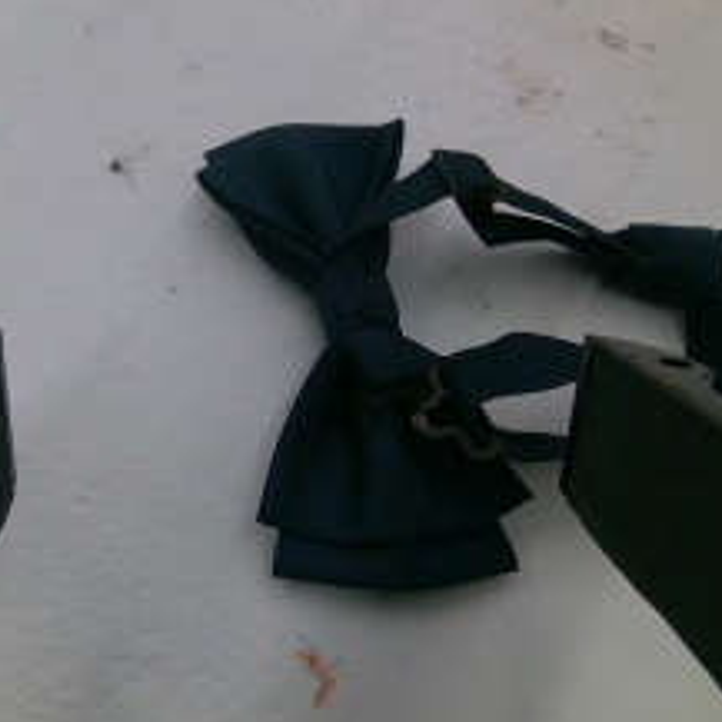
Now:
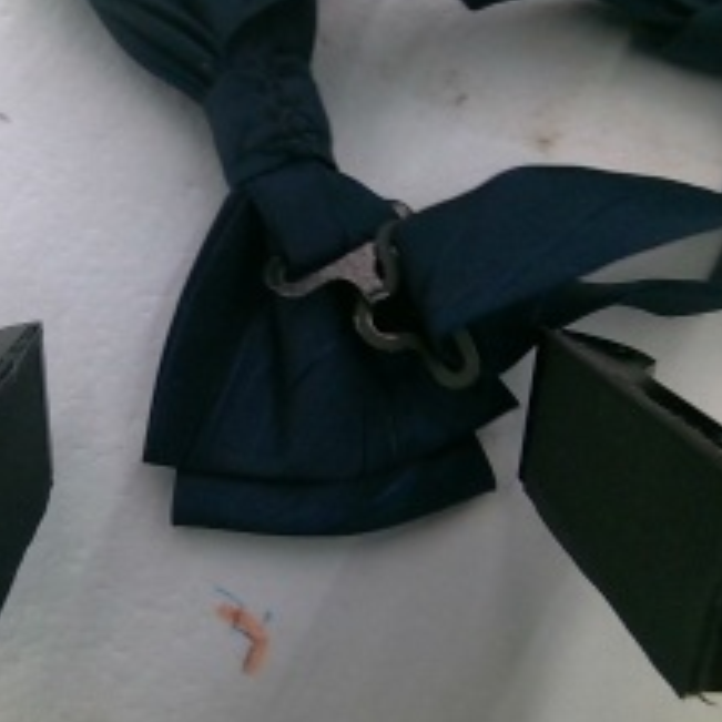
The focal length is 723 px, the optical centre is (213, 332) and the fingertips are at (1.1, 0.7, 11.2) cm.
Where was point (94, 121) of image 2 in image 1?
[236, 298]
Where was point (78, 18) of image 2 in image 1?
[231, 235]
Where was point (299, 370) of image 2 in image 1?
[371, 464]
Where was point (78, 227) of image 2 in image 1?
[218, 365]
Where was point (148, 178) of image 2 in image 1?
[269, 337]
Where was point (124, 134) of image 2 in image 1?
[256, 309]
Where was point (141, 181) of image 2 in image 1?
[265, 339]
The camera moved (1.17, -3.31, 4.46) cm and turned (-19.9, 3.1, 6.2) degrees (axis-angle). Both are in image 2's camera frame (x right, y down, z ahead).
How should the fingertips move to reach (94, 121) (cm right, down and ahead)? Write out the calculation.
In image 1: (236, 298)
Lens distortion: small
Without the rotation = (236, 298) rotated by (19.9, -3.1, -6.2) degrees = (178, 31)
Disparity in y = 31 - 121 = -90 px
Pixels from centre = 31 - 332 = -301 px
Depth = (focal length * move down - pixels from centre * move ahead) / disparity = (723 * (-3.31) - (-301) * 4.46) / (-90) = (-2393.13 - (-1342.46)) / (-90) = -1050.67 / (-90) = 11.7 cm
Right of the camera = (x - centre x) * depth / focal length = (94 - 213) * 11.7 / 723 = -1.9 cm
Down from the camera = (y - centre y) * depth / focal length = (121 - 332) * 11.7 / 723 = -3.4 cm
From the fingertips = (right, down, depth) - fingertips = (-1.9, -3.4, 11.7) - (1.1, 0.7, 11.2) = (-3.0, -4.1, 0.5) cm
If I closed now, would that point be between the fingertips? no
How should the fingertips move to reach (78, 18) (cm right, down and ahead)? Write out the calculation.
In image 1: (231, 235)
Lens distortion: small
Without the rotation = (231, 235) rotated by (19.9, -3.1, -6.2) degrees = (165, -44)
Disparity in x = 165 - 78 = 87 px
Pixels from centre = 165 - 213 = -48 px
Depth = (focal length * move right - pixels from centre * move ahead) / disparity = (723 * 1.17 - (-48) * 4.46) / 87 = (845.91 - (-214.08)) / 87 = 1059.99 / 87 = 12.2 cm
Right of the camera = (x - centre x) * depth / focal length = (78 - 213) * 12.2 / 723 = -2.3 cm
Down from the camera = (y - centre y) * depth / focal length = (18 - 332) * 12.2 / 723 = -5.3 cm
From the fingertips = (right, down, depth) - fingertips = (-2.3, -5.3, 12.2) - (1.1, 0.7, 11.2) = (-3.4, -6.0, 1.0) cm
If I closed now, would that point be between the fingertips? no
